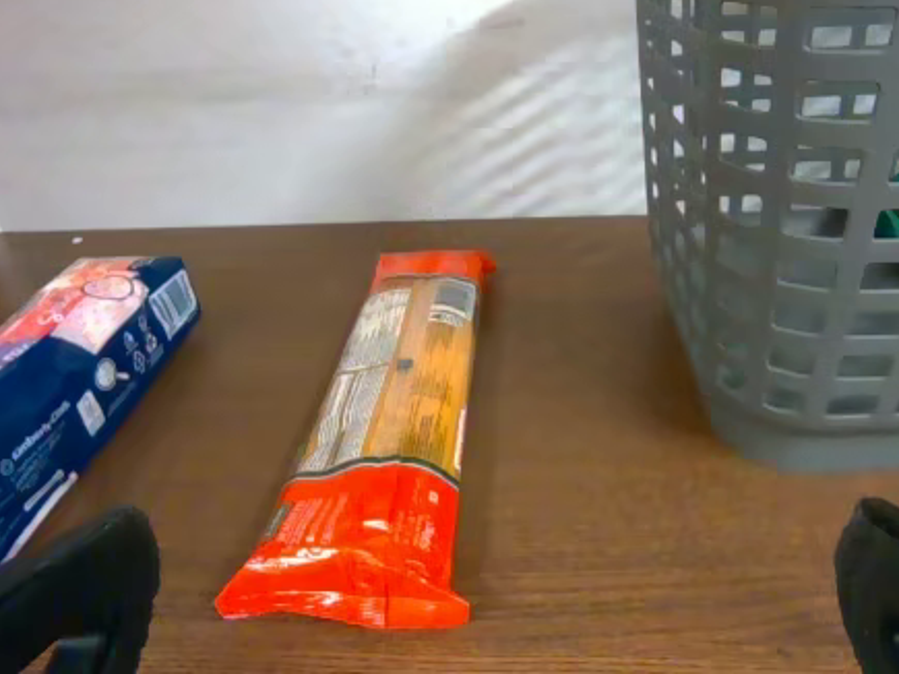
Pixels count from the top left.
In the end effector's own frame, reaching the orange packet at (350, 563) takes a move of six centimetres to the left, thirteen centimetres down and twelve centimetres forward.
